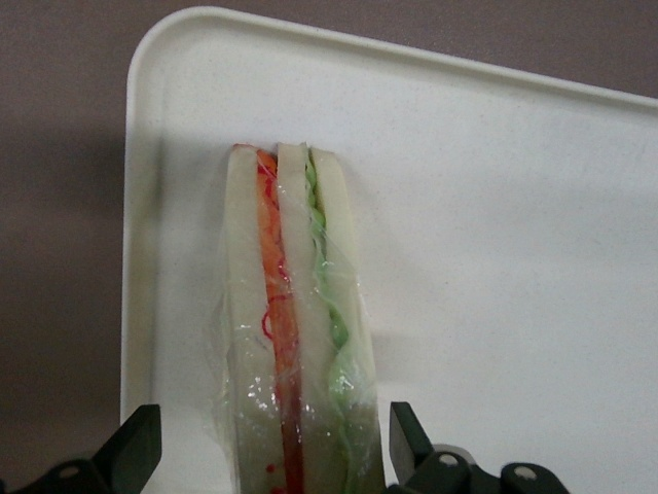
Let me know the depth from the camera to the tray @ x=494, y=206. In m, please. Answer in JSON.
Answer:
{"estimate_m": 0.196}
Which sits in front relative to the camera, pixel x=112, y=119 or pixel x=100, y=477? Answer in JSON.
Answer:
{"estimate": "pixel x=100, y=477"}
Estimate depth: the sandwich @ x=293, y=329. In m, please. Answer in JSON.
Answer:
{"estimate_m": 0.129}
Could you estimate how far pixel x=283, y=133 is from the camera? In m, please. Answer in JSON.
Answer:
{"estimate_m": 0.179}
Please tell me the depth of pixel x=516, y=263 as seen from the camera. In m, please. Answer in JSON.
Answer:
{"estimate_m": 0.205}
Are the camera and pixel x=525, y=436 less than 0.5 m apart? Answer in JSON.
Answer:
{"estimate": true}
